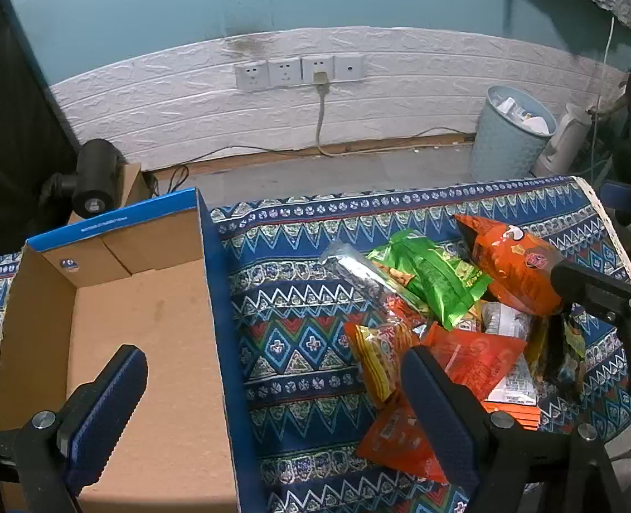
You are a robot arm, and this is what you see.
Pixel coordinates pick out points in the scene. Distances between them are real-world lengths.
- The point at x=349, y=56 from the point at x=418, y=88, distance? A rough figure will do.
- ~24cm
- The point at x=20, y=393 from the point at x=310, y=144, distance? A rough figure will do.
- ~95cm
- The point at x=154, y=85 from the point at x=283, y=405, distance? A rough figure will do.
- ~80cm
- Pick the farther one: the point at x=194, y=114 or the point at x=20, y=393.
- The point at x=194, y=114, by depth.
- Please report the distance between the lens and the point at x=349, y=56. A rough figure will do.
- Looks like 77cm.
